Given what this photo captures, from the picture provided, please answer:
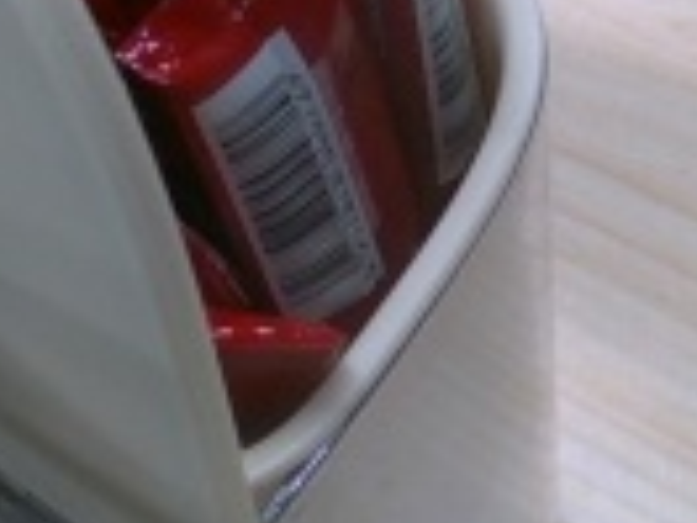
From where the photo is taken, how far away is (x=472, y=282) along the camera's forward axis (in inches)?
4.28

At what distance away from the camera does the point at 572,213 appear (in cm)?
27.2

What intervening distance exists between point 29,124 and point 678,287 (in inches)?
8.38

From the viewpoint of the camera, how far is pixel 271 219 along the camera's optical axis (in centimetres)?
11.0

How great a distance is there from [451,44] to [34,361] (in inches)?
2.16

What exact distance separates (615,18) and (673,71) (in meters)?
0.02

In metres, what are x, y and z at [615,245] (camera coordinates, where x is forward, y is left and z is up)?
(0.266, -0.059, 0.004)

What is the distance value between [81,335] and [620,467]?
17.6cm

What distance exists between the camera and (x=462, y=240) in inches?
4.13

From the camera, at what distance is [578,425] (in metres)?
0.24

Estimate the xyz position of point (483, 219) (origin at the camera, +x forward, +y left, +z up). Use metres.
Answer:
(0.106, -0.012, 0.004)

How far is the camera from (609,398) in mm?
245

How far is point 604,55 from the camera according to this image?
29.8 cm

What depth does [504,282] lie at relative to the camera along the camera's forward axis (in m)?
0.12

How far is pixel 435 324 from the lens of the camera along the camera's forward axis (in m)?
0.10

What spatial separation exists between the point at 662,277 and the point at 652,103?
0.167 feet

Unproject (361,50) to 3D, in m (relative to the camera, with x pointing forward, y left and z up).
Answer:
(0.113, -0.001, 0.021)
